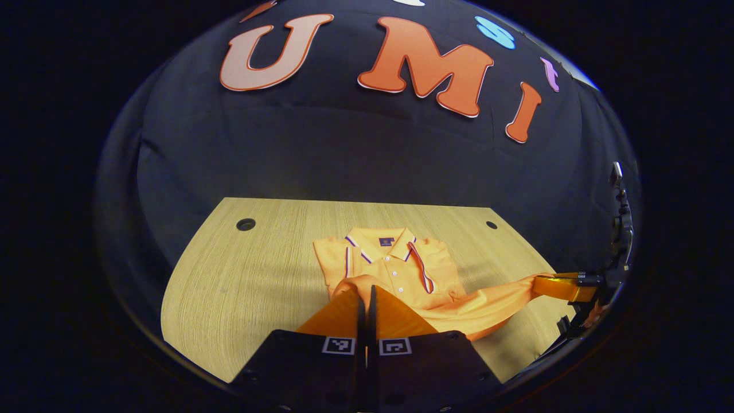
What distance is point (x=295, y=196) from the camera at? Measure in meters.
~0.548 m.
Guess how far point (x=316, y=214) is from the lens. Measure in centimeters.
~51.2 cm.
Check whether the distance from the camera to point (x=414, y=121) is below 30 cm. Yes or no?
No.
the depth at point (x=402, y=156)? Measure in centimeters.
~50.2 cm.
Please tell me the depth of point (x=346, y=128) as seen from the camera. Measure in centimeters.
~42.4 cm.
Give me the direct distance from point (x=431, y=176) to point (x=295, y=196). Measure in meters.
~0.443 m.
